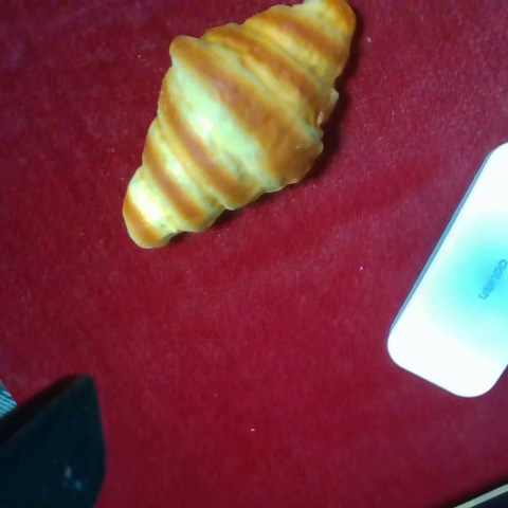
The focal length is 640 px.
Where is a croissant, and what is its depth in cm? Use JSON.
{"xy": [248, 100], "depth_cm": 28.8}
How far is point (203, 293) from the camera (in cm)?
35.5
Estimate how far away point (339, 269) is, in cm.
34.9
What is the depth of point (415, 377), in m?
0.359
